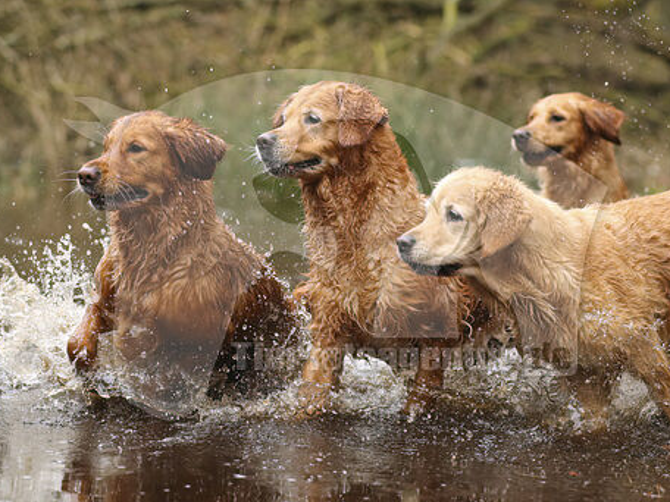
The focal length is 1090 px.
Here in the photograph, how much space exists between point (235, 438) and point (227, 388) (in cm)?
76

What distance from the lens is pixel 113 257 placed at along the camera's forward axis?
17.4 ft

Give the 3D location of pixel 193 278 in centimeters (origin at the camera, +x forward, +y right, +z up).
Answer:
(518, -67, -13)

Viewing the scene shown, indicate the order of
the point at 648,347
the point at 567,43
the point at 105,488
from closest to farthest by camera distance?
the point at 105,488 → the point at 648,347 → the point at 567,43

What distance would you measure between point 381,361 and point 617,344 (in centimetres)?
159

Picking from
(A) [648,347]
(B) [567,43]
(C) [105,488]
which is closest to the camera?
(C) [105,488]

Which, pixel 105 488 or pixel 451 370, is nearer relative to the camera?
pixel 105 488

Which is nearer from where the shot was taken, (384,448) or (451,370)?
(384,448)

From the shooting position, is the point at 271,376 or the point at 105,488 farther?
the point at 271,376

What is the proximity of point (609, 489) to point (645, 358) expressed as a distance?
93 centimetres

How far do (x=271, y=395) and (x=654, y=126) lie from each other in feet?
26.8

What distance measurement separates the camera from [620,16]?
11976 millimetres

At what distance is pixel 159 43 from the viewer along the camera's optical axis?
13066 mm

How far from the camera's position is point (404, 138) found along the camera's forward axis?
5.12 m

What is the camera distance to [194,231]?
5220 millimetres

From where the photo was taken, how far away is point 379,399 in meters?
5.37

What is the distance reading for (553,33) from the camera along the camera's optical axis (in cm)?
1252

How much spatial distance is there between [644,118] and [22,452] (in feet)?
30.6

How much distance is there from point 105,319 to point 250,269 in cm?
76

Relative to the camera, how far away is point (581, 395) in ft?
16.4

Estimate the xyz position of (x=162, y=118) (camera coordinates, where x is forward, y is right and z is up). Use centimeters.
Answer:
(514, -81, 63)

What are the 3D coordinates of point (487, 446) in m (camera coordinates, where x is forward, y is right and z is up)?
(4.72, 0.66, -0.85)

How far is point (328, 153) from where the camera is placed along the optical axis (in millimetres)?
4912
